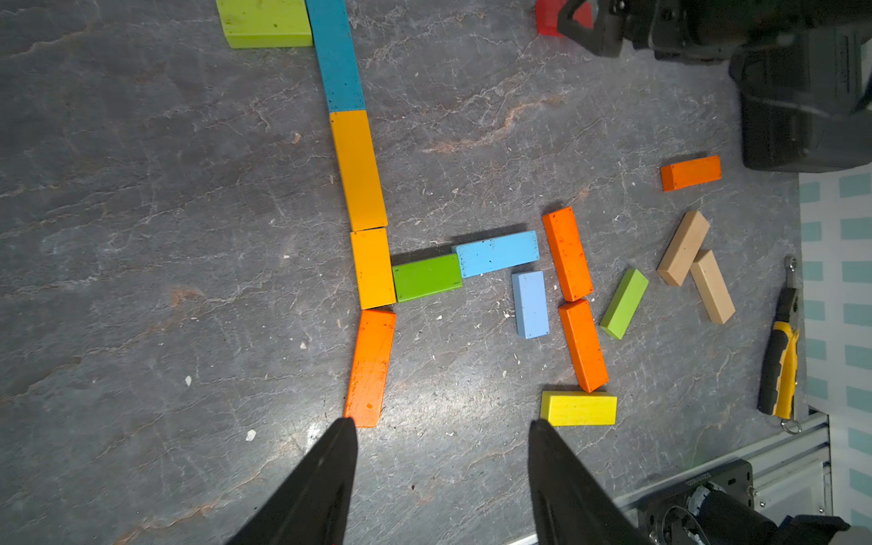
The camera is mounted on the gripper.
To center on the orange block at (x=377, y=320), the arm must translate left.
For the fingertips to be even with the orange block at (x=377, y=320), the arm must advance fourteen centimetres.
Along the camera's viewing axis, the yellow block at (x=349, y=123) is twenty-five centimetres out.
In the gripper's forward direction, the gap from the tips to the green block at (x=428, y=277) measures seventeen centimetres.
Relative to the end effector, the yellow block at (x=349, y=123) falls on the left.
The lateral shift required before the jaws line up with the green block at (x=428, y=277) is one centimetre to the left.
